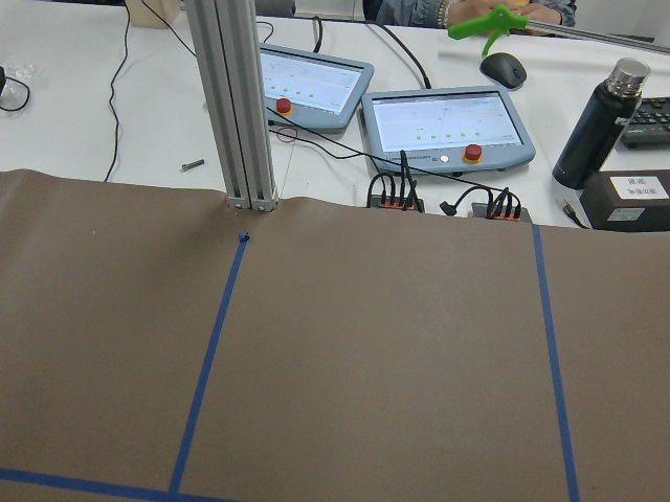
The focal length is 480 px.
Input: So how far away from us is point (267, 176) in this picture?
A. 0.633 metres
B. 0.311 metres
C. 0.443 metres
Output: A. 0.633 metres
Input: How much distance lies between point (177, 350) and point (36, 250), point to point?
A. 0.412 metres
B. 0.259 metres
Output: B. 0.259 metres
Input: please estimate depth for point (36, 250)
A. 0.938 metres
B. 0.646 metres
Output: B. 0.646 metres
Input: Next, the distance between point (267, 176) and point (278, 381).
A. 0.261 metres
B. 0.574 metres
Output: A. 0.261 metres
Input: What's the distance to point (36, 318) from the camera position?
A. 0.301 metres
B. 0.586 metres
Output: B. 0.586 metres
